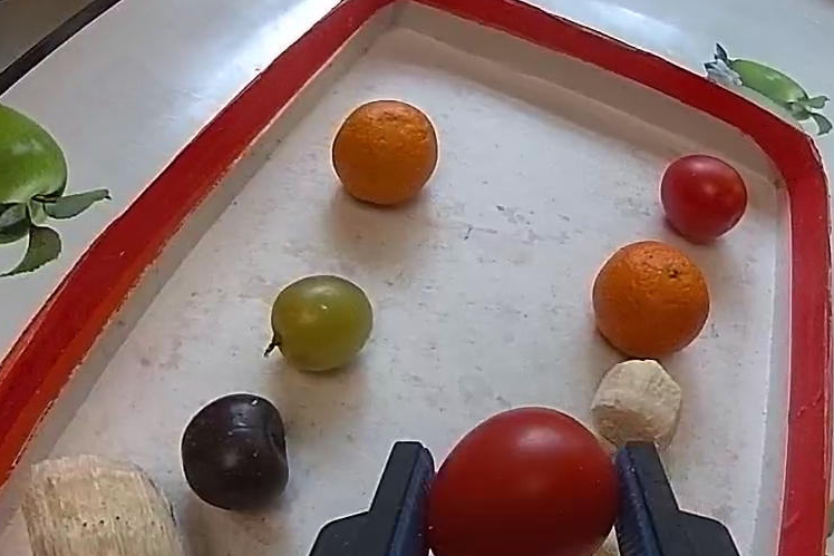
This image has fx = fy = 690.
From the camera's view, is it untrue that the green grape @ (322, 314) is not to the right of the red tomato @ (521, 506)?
no
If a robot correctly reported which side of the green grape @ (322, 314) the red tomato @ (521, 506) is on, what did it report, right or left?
right
